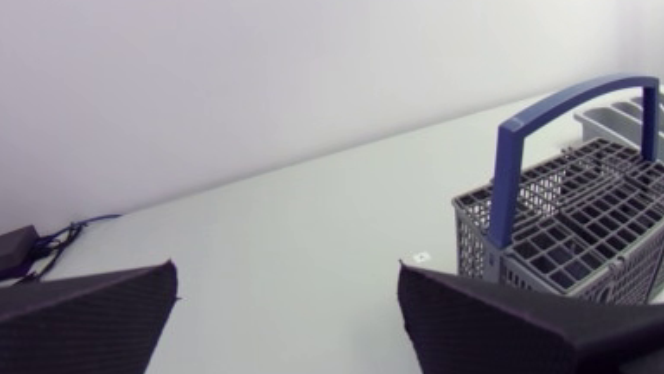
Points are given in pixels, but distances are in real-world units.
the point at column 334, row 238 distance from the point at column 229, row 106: 33.9 cm
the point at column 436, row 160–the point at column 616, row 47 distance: 78.3 cm
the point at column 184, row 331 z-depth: 41.1 cm
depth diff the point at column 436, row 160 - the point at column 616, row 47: -21.4 cm
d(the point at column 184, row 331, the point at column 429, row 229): 32.9 cm
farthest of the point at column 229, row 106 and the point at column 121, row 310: the point at column 229, row 106
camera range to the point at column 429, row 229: 49.8 cm
